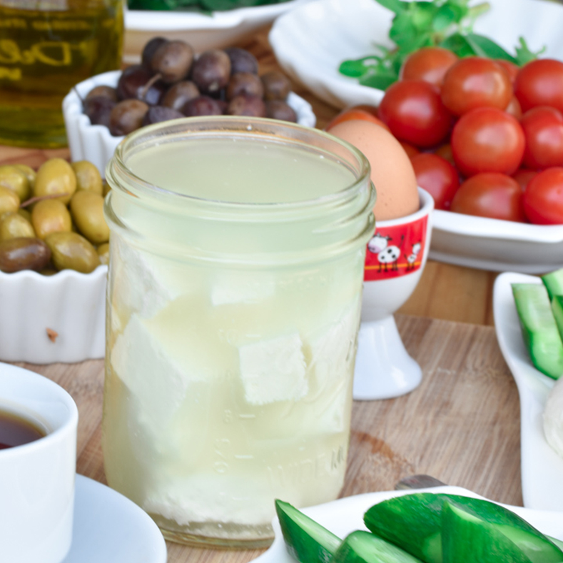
<question>The glass mason jar at pixel (231, 323) or the brown egg at pixel (384, 167): which one is farther away from the camera?
Options: the brown egg | the glass mason jar</question>
<answer>the brown egg</answer>
<question>How far should the jaws open to grab the glass mason jar at pixel (231, 323)?
Options: 0.08 metres | 0.26 metres | 0.47 metres | 0.14 metres</question>
<answer>0.08 metres</answer>
<question>In actual size, not how it looks in the picture, is the green olive at pixel (72, 252) or the glass mason jar at pixel (231, 323) bigger?
Options: the green olive | the glass mason jar</question>
<answer>the glass mason jar</answer>
<question>Roughly how long would you say the cherry tomato at pixel (490, 197) is? Round it.</question>
<answer>0.03 metres.</answer>
<question>Could you tell me whether the green olive at pixel (72, 252) would fit into a gap 0.03 metres wide?
Options: Yes | No</question>
<answer>Yes</answer>
<question>I need to know which of the cherry tomato at pixel (490, 197) and the white cheese cube at pixel (149, 372) is farther from the camera.
Options: the white cheese cube | the cherry tomato</question>
<answer>the cherry tomato</answer>
